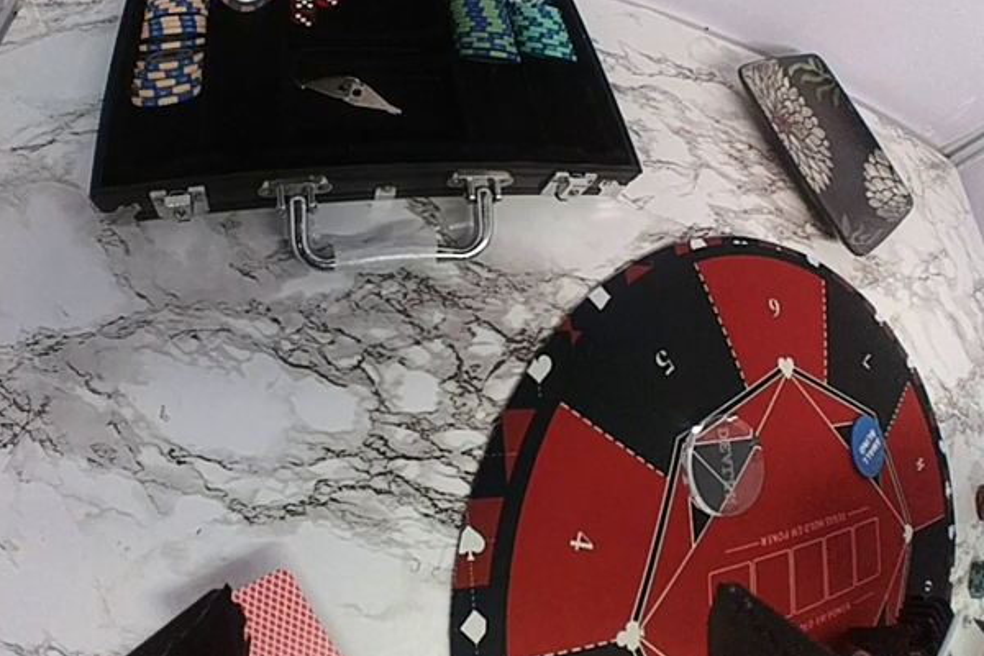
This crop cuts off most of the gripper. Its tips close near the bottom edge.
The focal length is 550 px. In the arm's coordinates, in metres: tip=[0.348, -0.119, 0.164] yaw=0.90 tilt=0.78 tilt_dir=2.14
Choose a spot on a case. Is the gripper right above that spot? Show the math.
Case: pixel (486, 133)
Where the gripper would land: (371, 552)
Gap right in the picture ≈ 0.052 m
Gap up in the picture ≈ 0.216 m
Picture right, in the arm's axes = (cos(yaw), sin(yaw)) = (cos(0.90), sin(0.90)) = (0.622, 0.783)
Picture up, in the arm's axes = (-sin(yaw), cos(yaw)) = (-0.783, 0.622)
Move = gap right × picture right + gap up × picture up = 0.052 × (0.622, 0.783) + 0.216 × (-0.783, 0.622) = (-0.137, 0.175) m
Target = tip + move = (0.348, -0.119) + (-0.137, 0.175) = (0.211, 0.056) m
Length of the move = √((-0.137)² + 0.175²) = 0.222 m
Lined up (within 0.02 m)? 0.222 ≥ 0.02, so no
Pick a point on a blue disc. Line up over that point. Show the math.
Blue disc: pixel (870, 440)
Where the gripper would land: (371, 552)
Gap right in the picture ≈ 0.367 m
Gap up in the picture ≈ 0.044 m
Picture right, in the arm's axes = (cos(yaw), sin(yaw)) = (cos(0.90), sin(0.90)) = (0.622, 0.783)
Picture up, in the arm's axes = (-sin(yaw), cos(yaw)) = (-0.783, 0.622)
Move = gap right × picture right + gap up × picture up = 0.367 × (0.622, 0.783) + 0.044 × (-0.783, 0.622) = (0.194, 0.315) m
Target = tip + move = (0.348, -0.119) + (0.194, 0.315) = (0.542, 0.196) m
Length of the move = √(0.194² + 0.315²) = 0.370 m
Already lined up (within 0.02 m)? 0.370 ≥ 0.02, so no
